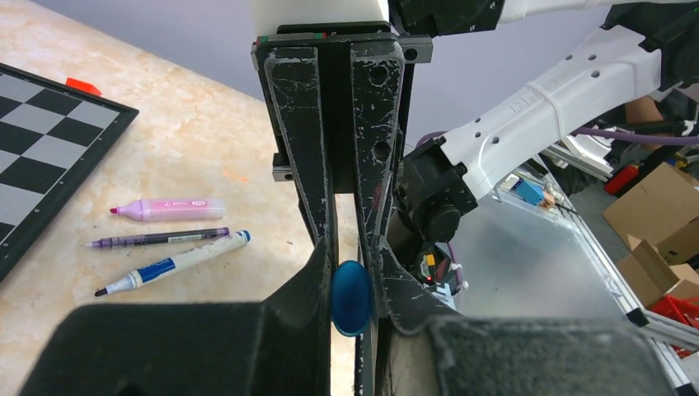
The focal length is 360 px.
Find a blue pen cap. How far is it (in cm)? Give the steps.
Location: (350, 285)
Edges: (351, 261), (351, 336)
Size in pixels = 336 − 261 = 75 px
Actual size ≈ 2.6 cm
Distance from the camera = focal length × actual size / size in pixels = 360 × 2.6 / 75 = 12.5 cm
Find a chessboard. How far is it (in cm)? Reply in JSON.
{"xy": [64, 125], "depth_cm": 35.1}
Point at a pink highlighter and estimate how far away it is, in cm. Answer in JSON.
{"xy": [147, 209], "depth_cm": 33.5}
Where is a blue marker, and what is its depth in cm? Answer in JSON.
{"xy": [144, 275], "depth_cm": 29.0}
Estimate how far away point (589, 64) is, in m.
0.33
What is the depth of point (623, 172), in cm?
404.1
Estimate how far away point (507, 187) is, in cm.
78.5
